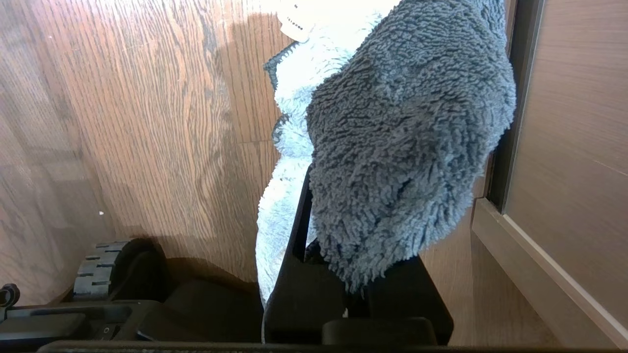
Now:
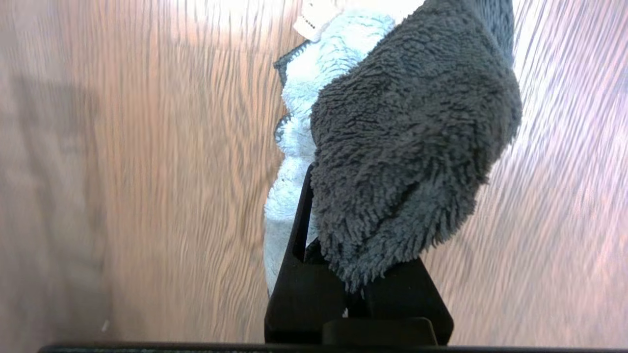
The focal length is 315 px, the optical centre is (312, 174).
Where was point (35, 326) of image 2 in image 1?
[37, 242]
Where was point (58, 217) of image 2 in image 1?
[25, 118]
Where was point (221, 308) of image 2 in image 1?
[195, 154]
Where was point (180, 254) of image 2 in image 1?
[147, 114]
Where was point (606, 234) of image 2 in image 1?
out of view
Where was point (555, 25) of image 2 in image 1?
out of view
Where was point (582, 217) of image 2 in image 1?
out of view
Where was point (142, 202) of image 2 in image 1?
[99, 75]
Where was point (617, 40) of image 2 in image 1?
out of view
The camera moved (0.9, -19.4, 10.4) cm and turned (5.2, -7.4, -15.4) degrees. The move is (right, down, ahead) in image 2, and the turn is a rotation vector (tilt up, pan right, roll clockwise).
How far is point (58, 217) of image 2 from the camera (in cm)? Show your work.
In image 1: (25, 118)
Lens distortion: small
Without the rotation = (25, 118) rotated by (-5.2, 7.4, 15.4) degrees = (114, 90)
Shift in y = 90 - 217 = -127 px
Pixels from centre = 90 - 174 = -84 px
Depth = (focal length · move down - pixels from centre · move ahead) / shift = (315 · (-19.4) - (-84) · 10.4) / (-127) = (-6111 - (-873.6)) / (-127) = -5237.4 / (-127) = 41.2 cm
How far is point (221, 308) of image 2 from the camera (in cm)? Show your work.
In image 1: (195, 154)
Lens distortion: small
Without the rotation = (195, 154) rotated by (-5.2, 7.4, 15.4) degrees = (245, 159)
Shift in y = 159 - 308 = -149 px
Pixels from centre = 159 - 174 = -15 px
Depth = (focal length · move down - pixels from centre · move ahead) / shift = (315 · (-19.4) - (-15) · 10.4) / (-149) = (-6111 - (-156)) / (-149) = -5955 / (-149) = 40.0 cm
